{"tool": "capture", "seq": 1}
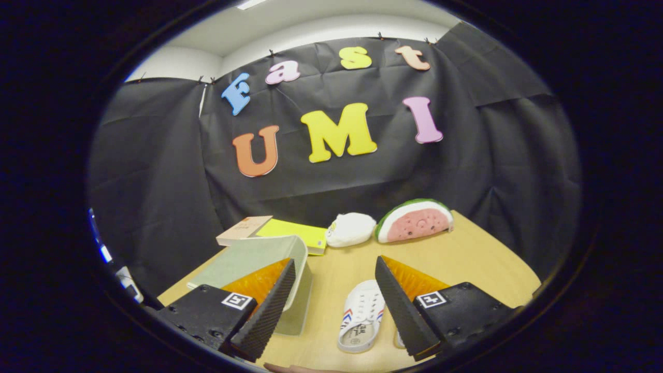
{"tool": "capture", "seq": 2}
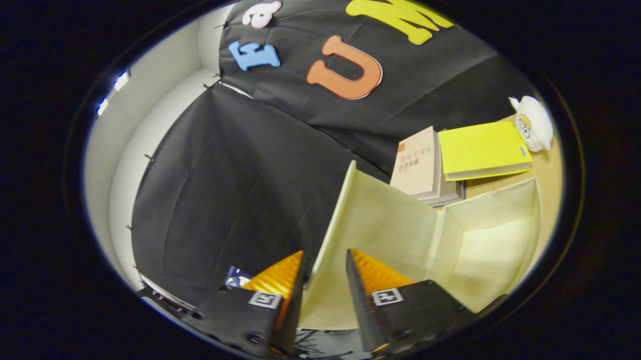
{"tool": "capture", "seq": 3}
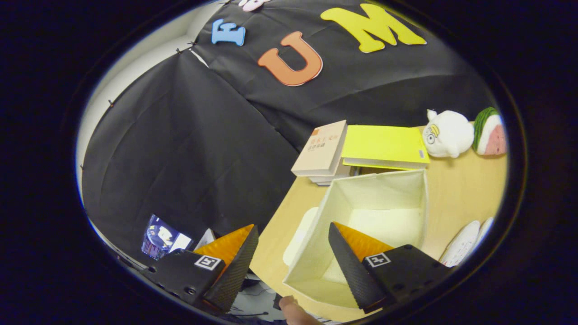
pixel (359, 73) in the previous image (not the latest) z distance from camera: 474 millimeters.
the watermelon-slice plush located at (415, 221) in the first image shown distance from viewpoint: 512 millimeters.
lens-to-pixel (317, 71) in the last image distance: 502 millimeters.
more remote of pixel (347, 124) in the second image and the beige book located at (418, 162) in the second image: Pixel (347, 124) in the second image.
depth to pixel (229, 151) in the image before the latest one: 845 millimeters.
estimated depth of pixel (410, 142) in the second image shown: 545 millimeters.
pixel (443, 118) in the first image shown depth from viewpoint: 680 millimeters.
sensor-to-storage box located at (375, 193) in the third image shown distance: 290 millimeters.
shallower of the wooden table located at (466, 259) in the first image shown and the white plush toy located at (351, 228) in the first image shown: The wooden table.
